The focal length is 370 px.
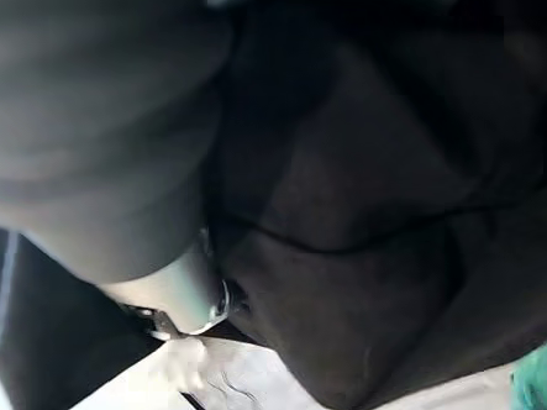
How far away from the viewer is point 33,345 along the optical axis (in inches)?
4.06

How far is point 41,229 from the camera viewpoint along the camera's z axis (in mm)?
78

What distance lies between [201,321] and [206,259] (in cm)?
2.1

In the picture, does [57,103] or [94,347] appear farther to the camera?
[94,347]

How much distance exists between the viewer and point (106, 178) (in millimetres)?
73

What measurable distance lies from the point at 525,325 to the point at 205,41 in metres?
0.15

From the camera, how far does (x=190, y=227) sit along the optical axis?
94 mm

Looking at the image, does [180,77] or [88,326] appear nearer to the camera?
[180,77]

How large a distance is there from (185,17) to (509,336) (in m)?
0.16

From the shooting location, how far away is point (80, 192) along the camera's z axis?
73 millimetres

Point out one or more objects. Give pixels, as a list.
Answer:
- black garment [385,247]

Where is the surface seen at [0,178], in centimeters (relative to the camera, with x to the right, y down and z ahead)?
(-5.1, -0.5, 7.1)

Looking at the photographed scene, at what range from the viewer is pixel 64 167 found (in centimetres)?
7.0

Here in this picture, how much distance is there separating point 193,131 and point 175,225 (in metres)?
0.02

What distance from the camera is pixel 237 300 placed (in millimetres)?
130

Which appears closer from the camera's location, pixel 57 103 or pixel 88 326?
pixel 57 103

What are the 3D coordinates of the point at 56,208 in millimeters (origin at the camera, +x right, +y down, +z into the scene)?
(-43, 1, 74)

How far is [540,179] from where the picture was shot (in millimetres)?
130
